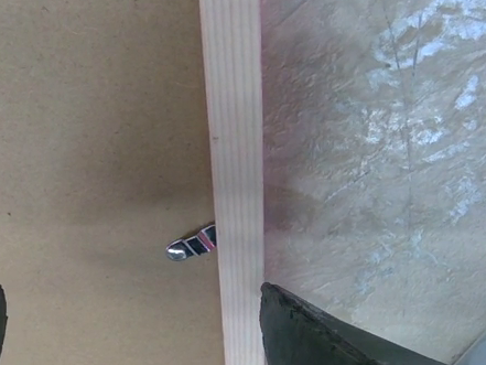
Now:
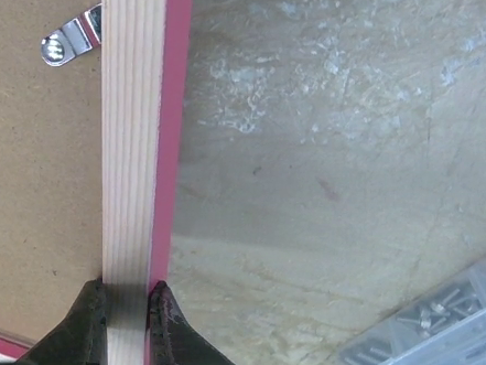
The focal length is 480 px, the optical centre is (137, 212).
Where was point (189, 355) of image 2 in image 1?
on the gripper
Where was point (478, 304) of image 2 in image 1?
out of view
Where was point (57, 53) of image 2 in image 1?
moved
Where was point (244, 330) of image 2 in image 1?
out of view
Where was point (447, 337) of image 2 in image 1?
out of view
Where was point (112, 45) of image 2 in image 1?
moved
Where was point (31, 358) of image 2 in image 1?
on the gripper
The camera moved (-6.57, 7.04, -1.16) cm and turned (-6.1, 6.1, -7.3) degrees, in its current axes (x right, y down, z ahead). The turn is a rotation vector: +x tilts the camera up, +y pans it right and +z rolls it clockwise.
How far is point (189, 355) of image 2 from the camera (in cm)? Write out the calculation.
In image 1: it moves with the camera, so can't triangulate
Depth: about 8.7 cm
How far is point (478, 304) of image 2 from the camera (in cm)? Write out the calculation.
In image 1: out of view, so can't triangulate
Depth: about 22.7 cm
